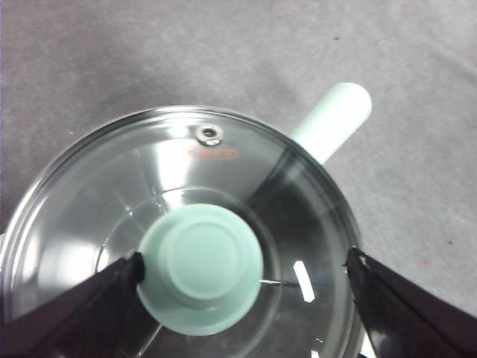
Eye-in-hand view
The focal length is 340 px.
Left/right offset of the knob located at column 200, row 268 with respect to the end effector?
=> 0.016 m to the left
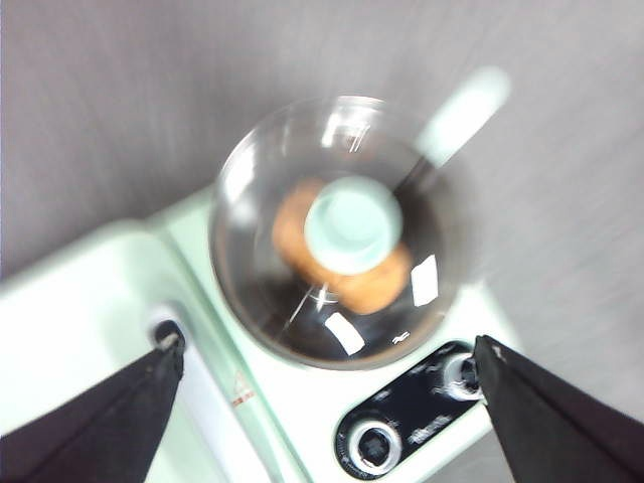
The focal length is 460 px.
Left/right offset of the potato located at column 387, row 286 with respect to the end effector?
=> 0.035 m to the right
